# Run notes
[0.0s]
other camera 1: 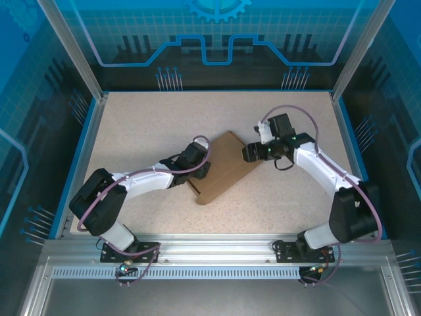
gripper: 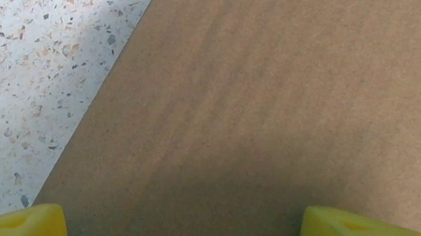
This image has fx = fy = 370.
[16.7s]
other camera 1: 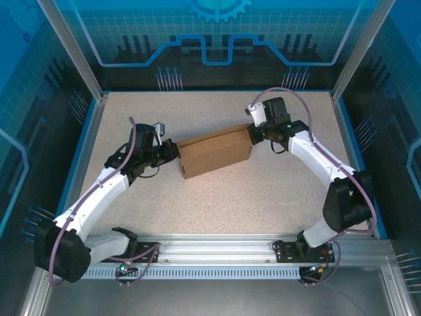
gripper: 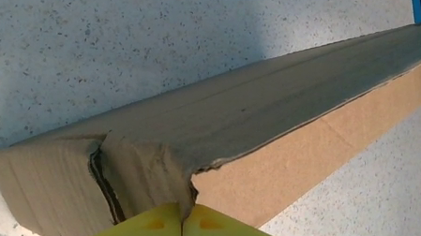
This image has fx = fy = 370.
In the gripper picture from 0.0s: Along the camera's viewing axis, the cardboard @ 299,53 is 10.8 cm out.
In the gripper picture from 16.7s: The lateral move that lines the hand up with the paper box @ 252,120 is 2.3 cm right.
